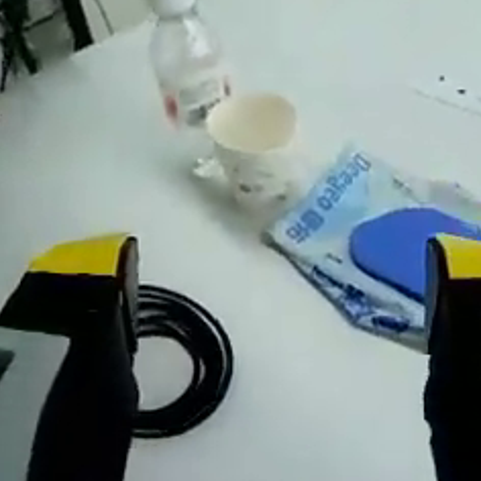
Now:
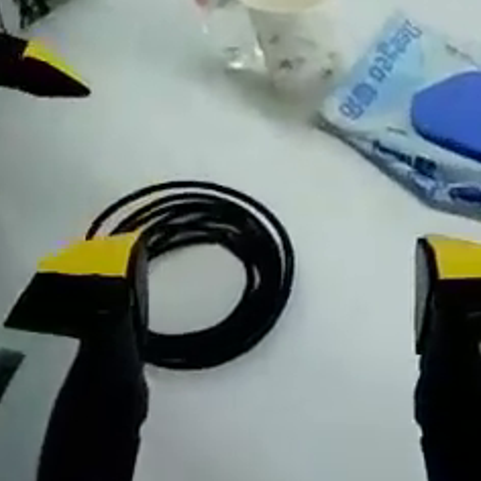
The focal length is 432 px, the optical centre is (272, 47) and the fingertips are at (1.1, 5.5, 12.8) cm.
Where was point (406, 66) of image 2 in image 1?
[352, 197]
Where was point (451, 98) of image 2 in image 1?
[388, 233]
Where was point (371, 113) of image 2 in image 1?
[316, 237]
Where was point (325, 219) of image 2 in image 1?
[264, 326]
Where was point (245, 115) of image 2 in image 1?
[205, 224]
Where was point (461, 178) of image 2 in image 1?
[384, 307]
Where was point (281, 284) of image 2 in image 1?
[221, 378]
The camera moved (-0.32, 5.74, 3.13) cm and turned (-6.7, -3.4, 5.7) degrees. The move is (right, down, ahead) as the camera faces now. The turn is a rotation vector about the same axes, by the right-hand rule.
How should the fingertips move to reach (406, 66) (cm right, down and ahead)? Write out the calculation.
In image 1: (352, 197)
Lens distortion: too large to triangulate
Estimated depth: about 28.7 cm
Right of the camera: about 9.2 cm
Down from the camera: about 1.3 cm
From the fingertips = (right, down, depth) - fingertips = (9.2, 1.3, 28.7) - (1.1, 5.5, 12.8) = (8.1, -4.2, 15.9) cm
Would the fingertips close on that exact spot? no
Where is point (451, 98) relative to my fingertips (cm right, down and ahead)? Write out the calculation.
In image 1: (388, 233)
Lens distortion: too large to triangulate
Estimated depth: about 25.3 cm
Right of the camera: about 11.2 cm
Down from the camera: about 3.2 cm
From the fingertips = (right, down, depth) - fingertips = (11.2, 3.2, 25.3) - (1.1, 5.5, 12.8) = (10.1, -2.3, 12.5) cm
Would the fingertips close on that exact spot? no
